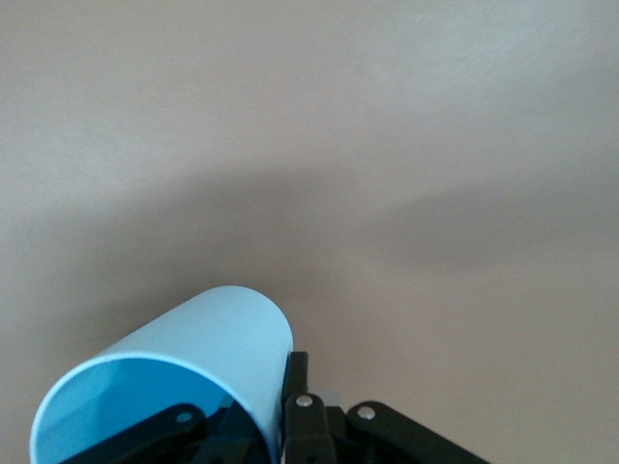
* **the held cup located at (208, 344) camera range (centimetres):** 12.4
* **direct distance the held cup located at (208, 344)–the spot at pixel (55, 397) (centimetres):** 5.5
* **extra depth of the spot at pixel (237, 322) over the spot at pixel (319, 420) (centimetres):** 4.1
* **true distance the spot at pixel (5, 117) to the spot at pixel (319, 420) (centimetres):** 34.8
* **camera range to the spot at pixel (322, 95) (centimetres):** 30.2
